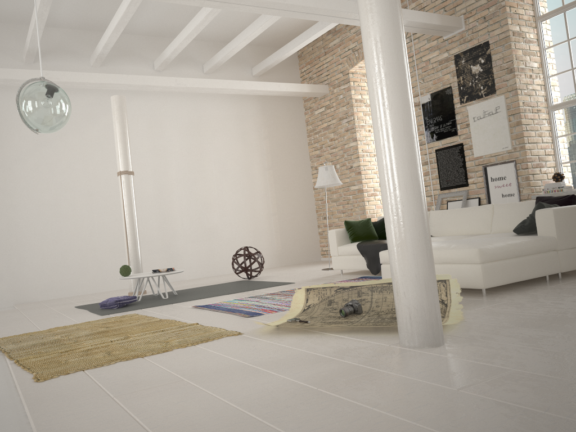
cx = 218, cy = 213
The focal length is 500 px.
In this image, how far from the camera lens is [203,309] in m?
5.25

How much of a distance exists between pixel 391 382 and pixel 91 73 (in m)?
7.32

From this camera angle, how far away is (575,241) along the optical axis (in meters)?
4.72

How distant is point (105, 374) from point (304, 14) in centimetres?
532

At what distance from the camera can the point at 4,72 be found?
25.1 ft

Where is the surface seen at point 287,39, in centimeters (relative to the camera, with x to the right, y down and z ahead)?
(147, -370, 1069)

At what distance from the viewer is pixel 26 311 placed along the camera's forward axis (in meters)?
6.93

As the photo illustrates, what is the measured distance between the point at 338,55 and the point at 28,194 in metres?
6.52

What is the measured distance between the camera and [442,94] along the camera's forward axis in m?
7.99

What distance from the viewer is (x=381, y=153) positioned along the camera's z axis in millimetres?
2877

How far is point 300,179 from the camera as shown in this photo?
1103 centimetres

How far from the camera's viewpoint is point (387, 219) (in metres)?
2.87

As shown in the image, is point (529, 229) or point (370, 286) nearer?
point (370, 286)

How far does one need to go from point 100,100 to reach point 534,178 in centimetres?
710

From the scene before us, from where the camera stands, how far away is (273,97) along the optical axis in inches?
430

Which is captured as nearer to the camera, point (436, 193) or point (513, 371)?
point (513, 371)

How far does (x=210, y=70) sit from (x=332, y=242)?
460 cm

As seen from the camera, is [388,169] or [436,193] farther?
[436,193]

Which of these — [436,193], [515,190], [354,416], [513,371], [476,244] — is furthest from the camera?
[436,193]

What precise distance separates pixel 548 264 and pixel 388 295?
1638 millimetres

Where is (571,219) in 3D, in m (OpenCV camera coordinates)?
(3.32, 0.05, 4.72)

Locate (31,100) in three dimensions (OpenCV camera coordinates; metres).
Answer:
(-1.73, -1.04, 4.65)

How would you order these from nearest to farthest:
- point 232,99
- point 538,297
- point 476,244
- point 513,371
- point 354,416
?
point 354,416 → point 513,371 → point 538,297 → point 476,244 → point 232,99
